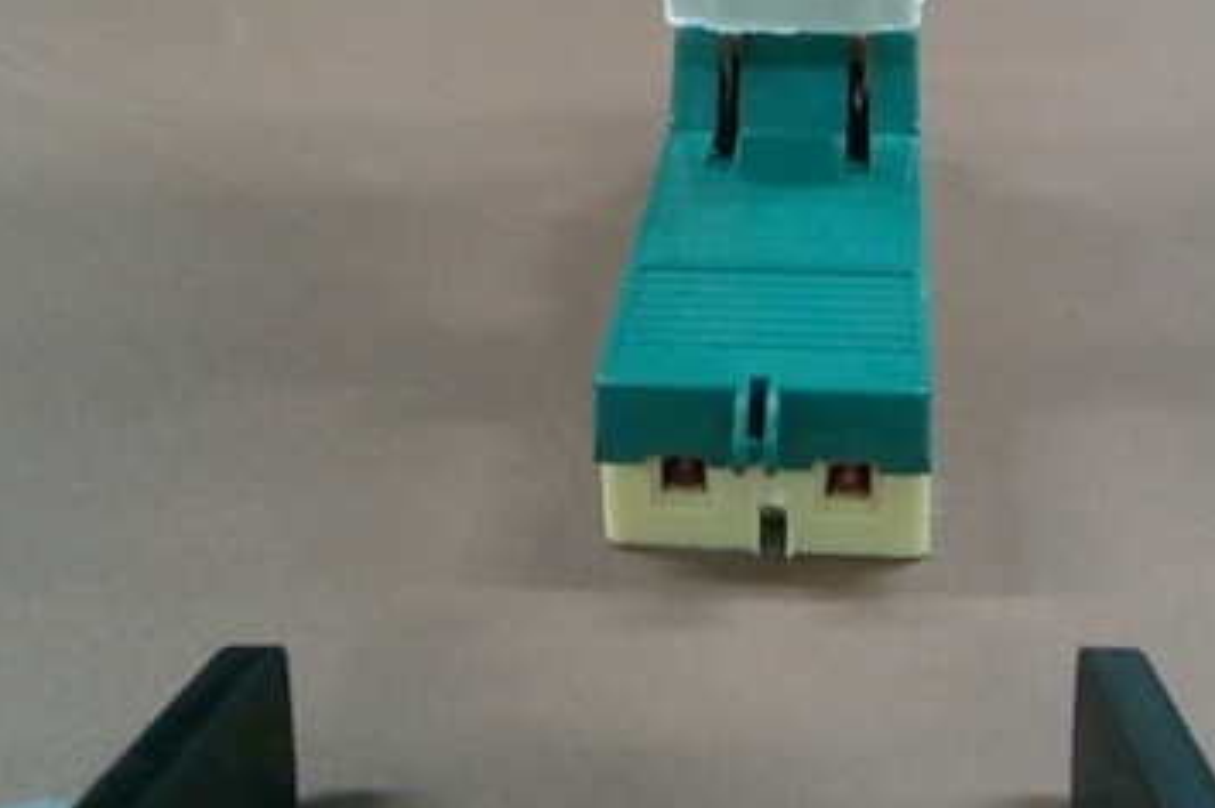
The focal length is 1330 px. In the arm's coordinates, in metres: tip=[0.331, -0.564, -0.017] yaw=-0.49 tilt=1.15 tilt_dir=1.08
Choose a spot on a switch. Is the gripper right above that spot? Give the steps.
Switch: pixel (764, 316)
Going straight down, the gripper lands at: (683, 725)
Error right in the image ≈ 0.011 m
Error up in the image ≈ 0.039 m
Image right, in the arm's axes = (cos(yaw), sin(yaw)) = (cos(-0.49), sin(-0.49)) = (0.882, -0.471)
Image up, in the arm's axes = (-sin(yaw), cos(yaw)) = (0.471, 0.882)
Move = error right × image right + error up × image up = 0.011 × (0.882, -0.471) + 0.039 × (0.471, 0.882) = (0.028, 0.029) m
Goal = tip + move = (0.331, -0.564) + (0.028, 0.029) = (0.359, -0.535) m
Distance to move = √(0.028² + 0.029²) = 0.040 m
Lined up (within 0.02 m)? 0.040 ≥ 0.02, so no
